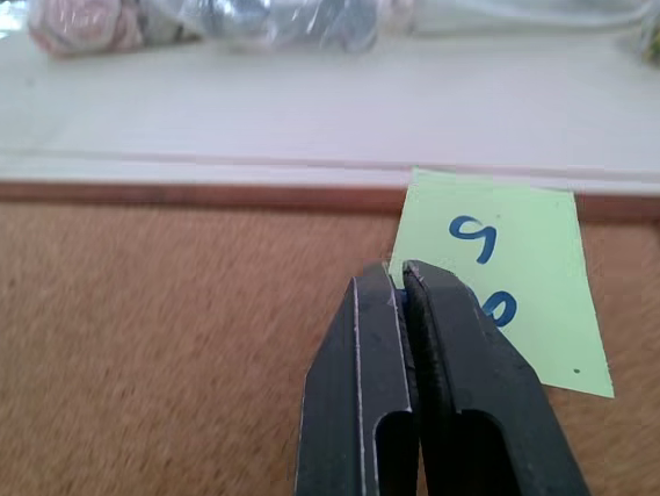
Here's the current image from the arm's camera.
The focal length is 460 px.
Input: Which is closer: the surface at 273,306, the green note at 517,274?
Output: the green note at 517,274
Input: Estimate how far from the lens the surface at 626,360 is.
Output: 12.4 cm
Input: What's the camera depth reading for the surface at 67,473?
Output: 12.1 cm
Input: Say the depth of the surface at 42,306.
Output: 17.5 cm
